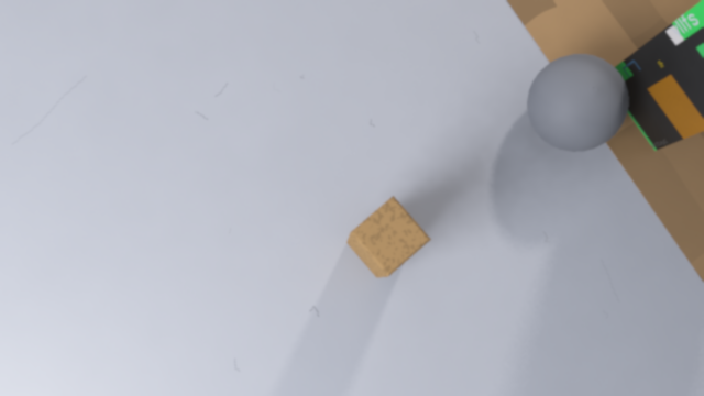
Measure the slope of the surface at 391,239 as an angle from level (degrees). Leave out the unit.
0
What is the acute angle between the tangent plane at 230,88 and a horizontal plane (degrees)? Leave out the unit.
0
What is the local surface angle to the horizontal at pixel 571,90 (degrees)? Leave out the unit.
24
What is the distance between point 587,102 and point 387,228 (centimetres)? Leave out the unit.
9.7
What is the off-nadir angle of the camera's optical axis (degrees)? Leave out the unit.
7
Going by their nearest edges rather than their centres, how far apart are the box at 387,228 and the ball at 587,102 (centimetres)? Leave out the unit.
6.9
